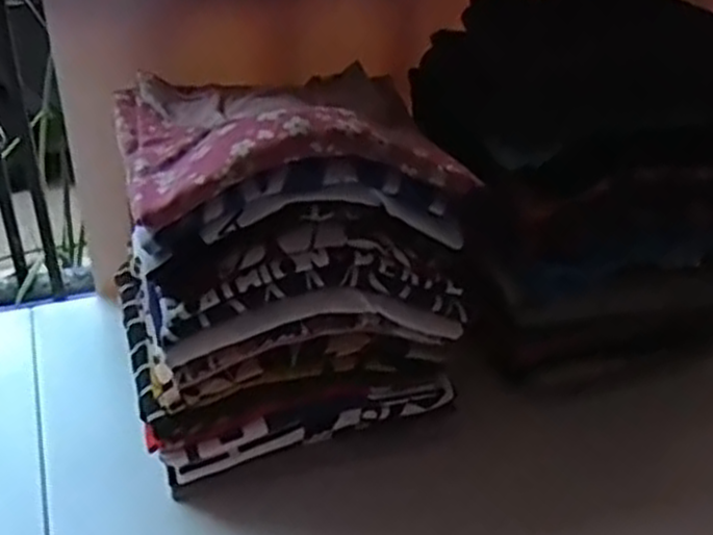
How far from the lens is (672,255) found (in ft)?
2.25

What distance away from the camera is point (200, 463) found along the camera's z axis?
24.02 inches

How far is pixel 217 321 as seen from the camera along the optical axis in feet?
1.79

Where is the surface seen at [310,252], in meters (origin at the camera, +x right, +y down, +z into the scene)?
(-0.031, -0.010, 0.548)

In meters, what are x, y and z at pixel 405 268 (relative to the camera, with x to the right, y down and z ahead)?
(0.035, 0.000, 0.571)

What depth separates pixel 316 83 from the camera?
688 mm

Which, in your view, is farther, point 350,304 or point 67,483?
point 67,483

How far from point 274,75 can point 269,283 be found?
0.27 metres

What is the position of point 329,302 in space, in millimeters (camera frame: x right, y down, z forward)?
(-19, 24, 562)

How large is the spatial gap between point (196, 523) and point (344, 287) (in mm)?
232

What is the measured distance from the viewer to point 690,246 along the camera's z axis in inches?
27.03

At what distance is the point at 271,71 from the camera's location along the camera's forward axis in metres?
0.74

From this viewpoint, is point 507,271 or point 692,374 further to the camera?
point 692,374

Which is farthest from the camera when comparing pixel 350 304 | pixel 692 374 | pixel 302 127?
pixel 692 374

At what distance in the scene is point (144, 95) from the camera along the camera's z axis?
628mm

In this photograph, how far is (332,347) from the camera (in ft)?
1.95

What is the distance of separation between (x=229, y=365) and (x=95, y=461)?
172 millimetres

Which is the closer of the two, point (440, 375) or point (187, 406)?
point (187, 406)

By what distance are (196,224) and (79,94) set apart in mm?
235

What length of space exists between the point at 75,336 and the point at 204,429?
0.784 feet

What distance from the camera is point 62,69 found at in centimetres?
66.8

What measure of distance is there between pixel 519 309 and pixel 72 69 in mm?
427

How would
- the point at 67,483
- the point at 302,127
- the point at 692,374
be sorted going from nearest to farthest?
the point at 302,127 → the point at 67,483 → the point at 692,374
